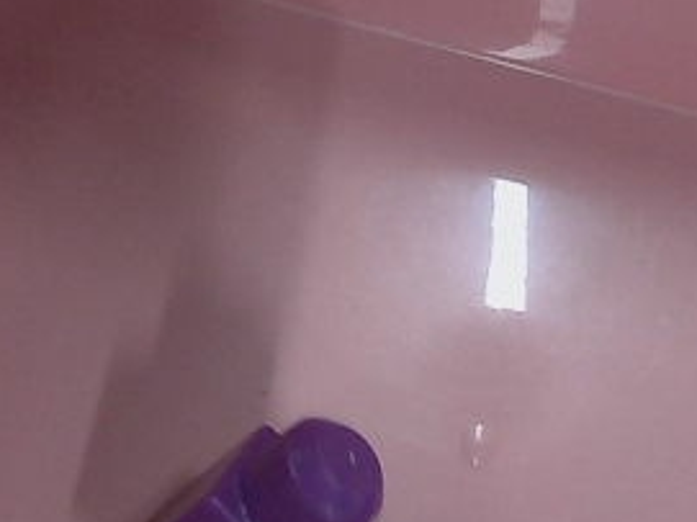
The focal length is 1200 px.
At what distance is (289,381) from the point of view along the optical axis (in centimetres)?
30.5

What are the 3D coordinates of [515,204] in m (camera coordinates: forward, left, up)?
(0.331, -0.047, 0.016)

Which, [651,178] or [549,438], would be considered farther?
[651,178]

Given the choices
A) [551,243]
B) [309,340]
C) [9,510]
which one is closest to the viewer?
[9,510]

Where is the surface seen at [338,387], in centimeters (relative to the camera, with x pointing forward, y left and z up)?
(30.8, 0.2, -3.2)

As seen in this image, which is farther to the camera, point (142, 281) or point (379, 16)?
point (379, 16)

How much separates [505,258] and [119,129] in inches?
4.26

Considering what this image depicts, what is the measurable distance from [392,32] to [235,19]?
0.04 meters

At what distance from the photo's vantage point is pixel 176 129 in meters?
0.31

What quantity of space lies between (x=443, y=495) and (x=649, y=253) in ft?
0.30

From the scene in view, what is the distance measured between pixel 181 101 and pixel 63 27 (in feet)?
0.12

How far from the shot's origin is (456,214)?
0.33 metres

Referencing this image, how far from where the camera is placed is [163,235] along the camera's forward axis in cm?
30.4

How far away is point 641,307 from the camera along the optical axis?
33.5 centimetres

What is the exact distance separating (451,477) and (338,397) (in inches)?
1.42

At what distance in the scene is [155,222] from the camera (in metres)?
0.30

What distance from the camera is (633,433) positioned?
327 millimetres

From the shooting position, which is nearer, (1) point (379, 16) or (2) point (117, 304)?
(2) point (117, 304)

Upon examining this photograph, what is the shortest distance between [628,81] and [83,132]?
6.02 inches

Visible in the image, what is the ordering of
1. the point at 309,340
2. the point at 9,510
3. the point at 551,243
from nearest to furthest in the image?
the point at 9,510
the point at 309,340
the point at 551,243

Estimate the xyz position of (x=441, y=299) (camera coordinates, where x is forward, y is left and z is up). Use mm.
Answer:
(320, -25, -10)

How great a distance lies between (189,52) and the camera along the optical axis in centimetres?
31.5

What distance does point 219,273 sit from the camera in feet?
1.00
